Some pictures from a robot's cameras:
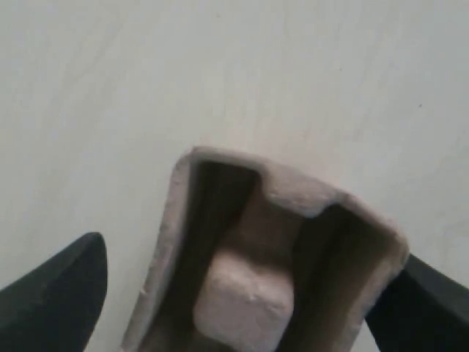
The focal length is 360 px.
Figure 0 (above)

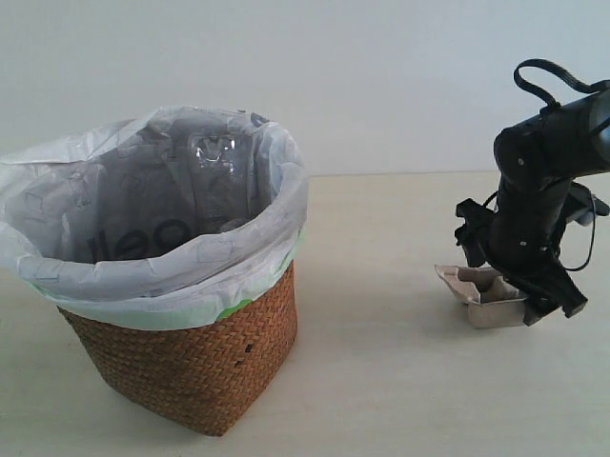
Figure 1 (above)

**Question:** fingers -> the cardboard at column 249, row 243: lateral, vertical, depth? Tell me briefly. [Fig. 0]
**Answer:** Approximately 0.006 m to the right, 0.005 m up and 0.000 m back.

